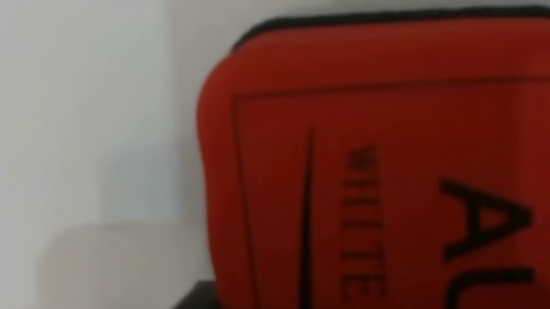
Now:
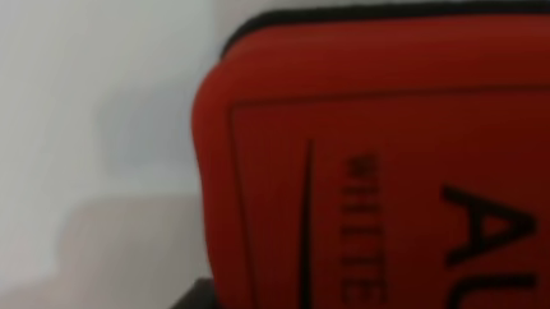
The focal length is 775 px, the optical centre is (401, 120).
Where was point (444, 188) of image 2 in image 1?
moved
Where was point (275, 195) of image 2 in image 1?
moved
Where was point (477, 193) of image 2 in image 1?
moved
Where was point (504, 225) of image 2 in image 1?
moved
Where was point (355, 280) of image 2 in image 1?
moved
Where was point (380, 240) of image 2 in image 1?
moved
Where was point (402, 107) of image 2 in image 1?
moved
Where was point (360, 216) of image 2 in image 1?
moved
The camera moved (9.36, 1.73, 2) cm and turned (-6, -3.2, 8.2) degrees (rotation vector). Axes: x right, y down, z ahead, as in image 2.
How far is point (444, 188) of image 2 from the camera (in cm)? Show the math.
Same point in image 1: it moved, so can't triangulate
Estimated depth ≈ 9.1 cm
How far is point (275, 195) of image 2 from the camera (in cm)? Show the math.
Same point in image 1: it moved, so can't triangulate
Estimated depth ≈ 9.1 cm
